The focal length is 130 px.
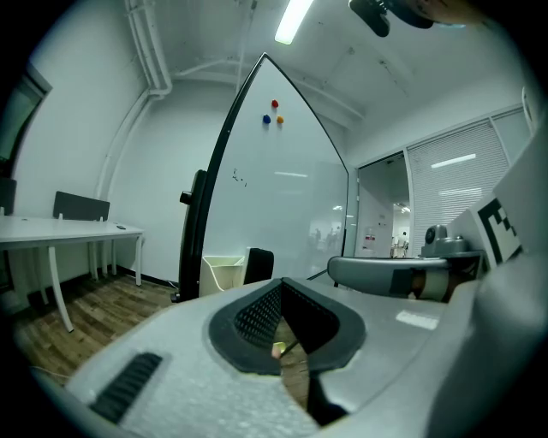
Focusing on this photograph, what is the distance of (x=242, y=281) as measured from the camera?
22.3 cm

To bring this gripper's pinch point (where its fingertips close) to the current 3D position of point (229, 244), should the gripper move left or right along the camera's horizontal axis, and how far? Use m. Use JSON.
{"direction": "left", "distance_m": 0.116}

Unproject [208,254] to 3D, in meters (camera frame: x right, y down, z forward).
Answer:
(-0.143, 0.079, 0.245)

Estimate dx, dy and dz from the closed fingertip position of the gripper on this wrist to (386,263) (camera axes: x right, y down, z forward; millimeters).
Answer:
(65, -22, -41)

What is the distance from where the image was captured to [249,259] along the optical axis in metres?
0.23

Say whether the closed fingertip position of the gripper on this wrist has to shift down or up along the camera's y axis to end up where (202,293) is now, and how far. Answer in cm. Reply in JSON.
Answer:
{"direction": "down", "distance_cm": 9.8}

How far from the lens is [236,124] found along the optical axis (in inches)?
10.63

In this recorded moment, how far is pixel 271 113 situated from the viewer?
35.3 cm

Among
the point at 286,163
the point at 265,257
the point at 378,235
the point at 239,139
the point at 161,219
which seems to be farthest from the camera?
the point at 378,235

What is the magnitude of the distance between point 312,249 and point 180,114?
2434 mm

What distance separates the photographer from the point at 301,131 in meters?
0.49

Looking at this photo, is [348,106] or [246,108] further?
[348,106]

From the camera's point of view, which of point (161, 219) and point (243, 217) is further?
point (161, 219)

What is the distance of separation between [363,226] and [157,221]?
3.27 metres

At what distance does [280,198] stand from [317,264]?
465 mm

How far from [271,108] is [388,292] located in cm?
50.4

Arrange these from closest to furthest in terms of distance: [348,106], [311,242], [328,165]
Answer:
1. [311,242]
2. [328,165]
3. [348,106]

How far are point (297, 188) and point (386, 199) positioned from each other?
3.07 metres

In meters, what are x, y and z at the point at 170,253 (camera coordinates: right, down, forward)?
(-1.403, 0.492, 1.390)

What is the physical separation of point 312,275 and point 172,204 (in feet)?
5.81

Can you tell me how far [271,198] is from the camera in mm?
376

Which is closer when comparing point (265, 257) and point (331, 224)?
point (265, 257)

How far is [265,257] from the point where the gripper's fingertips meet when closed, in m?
0.14

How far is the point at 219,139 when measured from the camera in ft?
0.81

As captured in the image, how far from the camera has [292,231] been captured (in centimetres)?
46.5

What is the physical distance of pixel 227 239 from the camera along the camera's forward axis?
0.910 feet

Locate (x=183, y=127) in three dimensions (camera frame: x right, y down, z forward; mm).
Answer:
(-1325, -1261, 1380)
